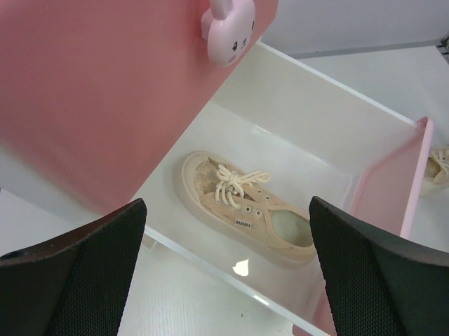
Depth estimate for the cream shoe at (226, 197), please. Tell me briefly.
Depth: 394 millimeters.
